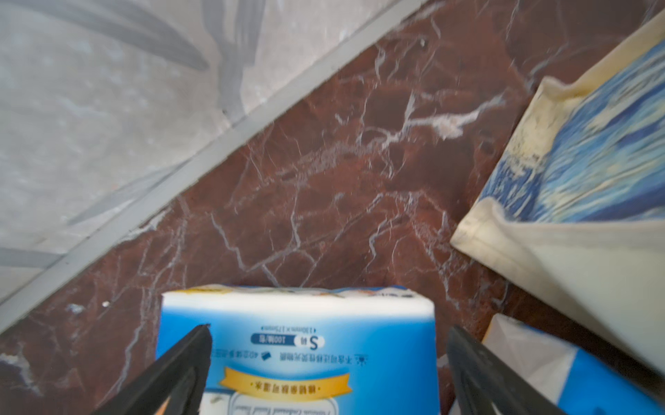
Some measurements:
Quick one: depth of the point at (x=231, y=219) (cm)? About 18.9 cm
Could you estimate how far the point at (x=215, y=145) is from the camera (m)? About 0.213 m
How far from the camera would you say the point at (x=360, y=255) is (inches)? About 6.9 in
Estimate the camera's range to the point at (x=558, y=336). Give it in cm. About 15.7 cm
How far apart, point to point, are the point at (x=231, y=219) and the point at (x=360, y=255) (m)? About 0.107 m
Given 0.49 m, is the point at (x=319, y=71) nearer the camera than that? Yep
